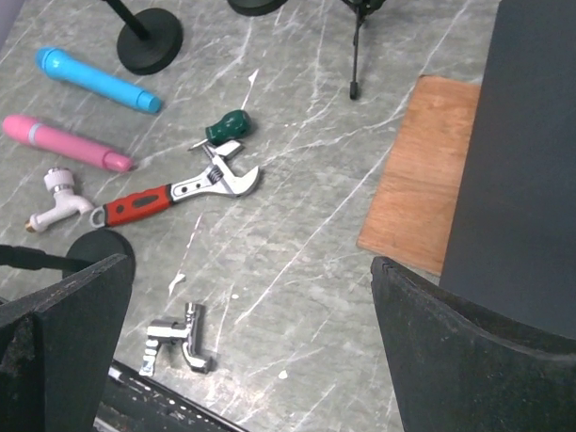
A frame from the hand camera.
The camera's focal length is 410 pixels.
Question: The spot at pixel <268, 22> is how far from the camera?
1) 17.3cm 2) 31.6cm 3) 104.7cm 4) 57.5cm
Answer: 4)

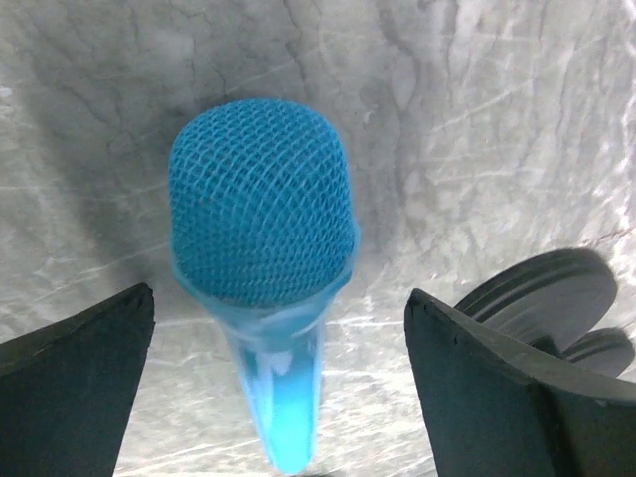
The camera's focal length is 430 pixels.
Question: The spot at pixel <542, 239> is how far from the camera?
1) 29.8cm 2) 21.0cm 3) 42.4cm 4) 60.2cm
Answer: 2)

